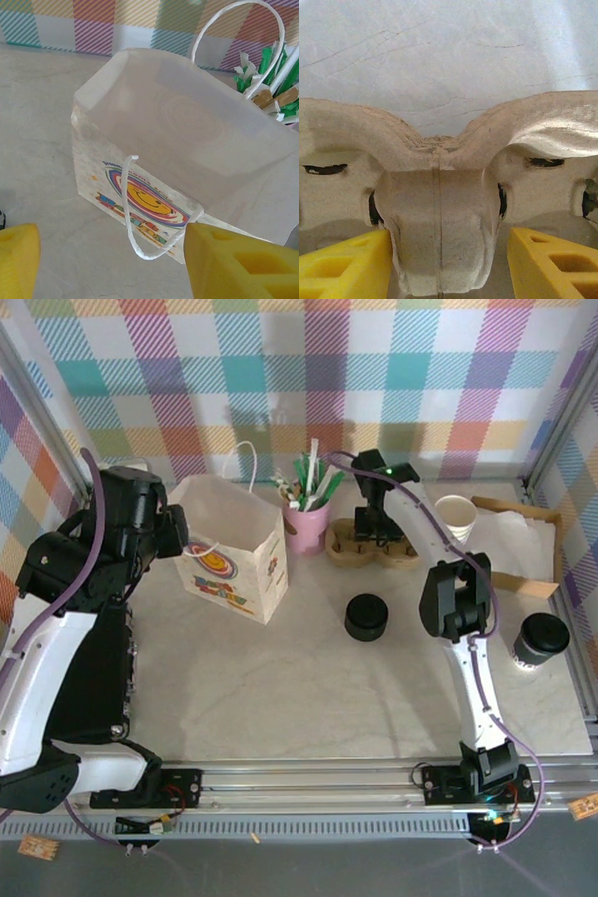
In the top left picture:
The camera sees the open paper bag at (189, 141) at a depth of 38 cm.
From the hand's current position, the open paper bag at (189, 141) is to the right.
